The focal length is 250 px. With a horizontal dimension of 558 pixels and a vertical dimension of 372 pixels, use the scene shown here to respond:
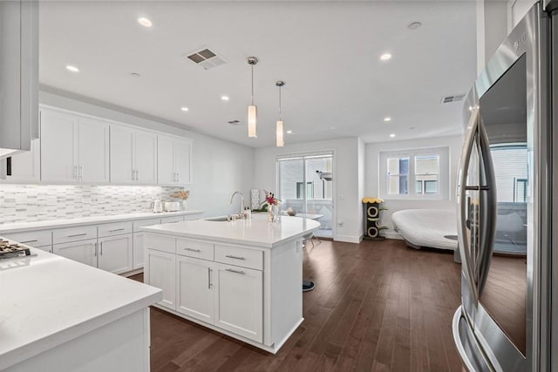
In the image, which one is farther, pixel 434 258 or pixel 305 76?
pixel 434 258

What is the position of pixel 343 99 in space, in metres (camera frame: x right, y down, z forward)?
(0.94, -1.26, 3.62)

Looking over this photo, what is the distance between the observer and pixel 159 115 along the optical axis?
171 inches

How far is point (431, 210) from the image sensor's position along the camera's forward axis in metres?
5.83

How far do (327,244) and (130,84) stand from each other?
4.93 m

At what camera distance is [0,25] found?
22.3 inches

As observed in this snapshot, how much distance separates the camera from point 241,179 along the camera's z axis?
7.07 m

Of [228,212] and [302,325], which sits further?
[228,212]

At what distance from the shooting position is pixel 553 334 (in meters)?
0.50

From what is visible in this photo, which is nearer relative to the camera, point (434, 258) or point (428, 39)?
point (428, 39)

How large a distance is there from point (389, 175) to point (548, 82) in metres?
6.68

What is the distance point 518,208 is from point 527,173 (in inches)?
4.4

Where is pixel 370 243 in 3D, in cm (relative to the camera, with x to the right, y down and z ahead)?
(222, 139, 596)

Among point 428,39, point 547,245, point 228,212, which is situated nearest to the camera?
point 547,245

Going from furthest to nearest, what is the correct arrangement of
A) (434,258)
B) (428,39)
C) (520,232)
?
1. (434,258)
2. (428,39)
3. (520,232)

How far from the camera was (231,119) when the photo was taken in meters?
4.56

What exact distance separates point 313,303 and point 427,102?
129 inches

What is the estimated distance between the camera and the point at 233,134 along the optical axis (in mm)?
5750

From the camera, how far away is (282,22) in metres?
1.96

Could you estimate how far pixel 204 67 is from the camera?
2646 mm

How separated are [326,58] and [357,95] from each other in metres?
1.15

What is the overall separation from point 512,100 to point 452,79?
2.91 meters

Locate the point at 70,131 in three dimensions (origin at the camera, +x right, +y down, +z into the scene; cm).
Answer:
(-279, -72, 331)
